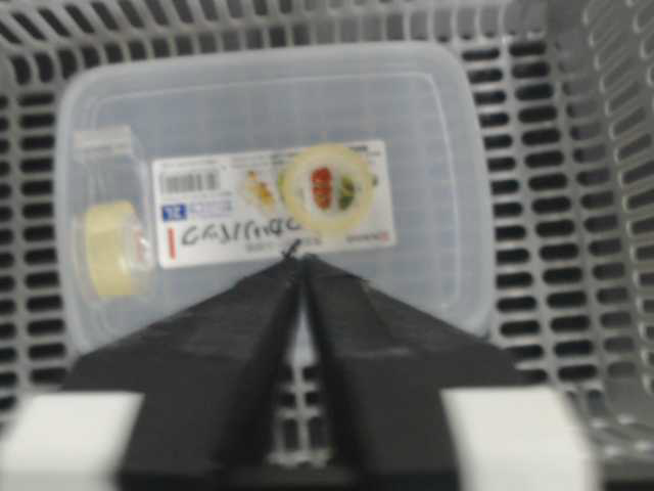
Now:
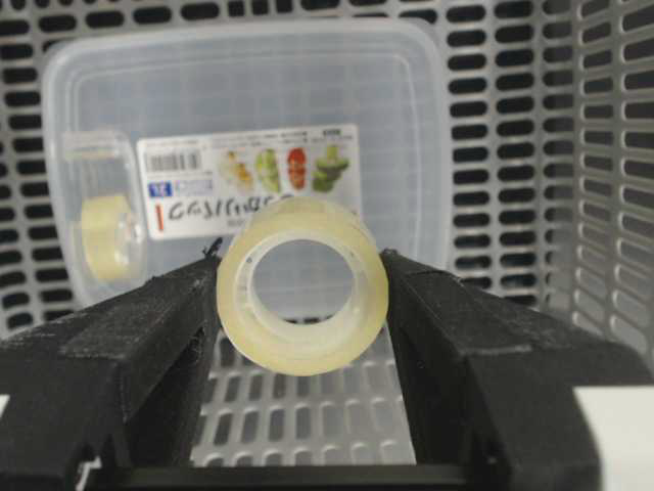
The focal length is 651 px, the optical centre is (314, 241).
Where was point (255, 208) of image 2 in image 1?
[277, 230]
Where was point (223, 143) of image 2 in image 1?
[243, 162]
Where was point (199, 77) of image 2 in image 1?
[220, 98]
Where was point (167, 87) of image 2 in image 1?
[186, 108]
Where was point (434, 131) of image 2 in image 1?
[466, 144]
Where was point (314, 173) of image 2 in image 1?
[340, 191]
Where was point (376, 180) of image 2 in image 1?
[407, 197]
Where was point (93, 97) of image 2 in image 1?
[110, 120]
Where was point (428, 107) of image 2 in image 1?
[455, 122]
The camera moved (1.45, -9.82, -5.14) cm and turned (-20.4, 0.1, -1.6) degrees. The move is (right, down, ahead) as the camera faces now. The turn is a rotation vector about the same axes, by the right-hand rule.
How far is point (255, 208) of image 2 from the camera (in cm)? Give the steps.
In image 1: (277, 230)
Lens distortion: small
Corrected for the turn = (277, 230) rotated by (20.4, -0.1, 1.6) degrees = (277, -15)
Disparity in y = -15 - 208 = -223 px
Pixels from centre = -15 - 241 = -256 px
Depth = (focal length * move down - pixels from centre * move ahead) / disparity = (651 * (-9.82) - (-256) * (-5.14)) / (-223) = (-6392.82 - 1315.84) / (-223) = -7708.66 / (-223) = 34.6 cm
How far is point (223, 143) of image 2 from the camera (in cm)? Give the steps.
In image 1: (243, 162)
Lens distortion: small
Corrected for the turn = (243, 162) rotated by (20.4, -0.1, 1.6) degrees = (239, -98)
Disparity in y = -98 - 143 = -241 px
Pixels from centre = -98 - 241 = -339 px
Depth = (focal length * move down - pixels from centre * move ahead) / disparity = (651 * (-9.82) - (-339) * (-5.14)) / (-241) = (-6392.82 - 1742.46) / (-241) = -8135.28 / (-241) = 33.8 cm
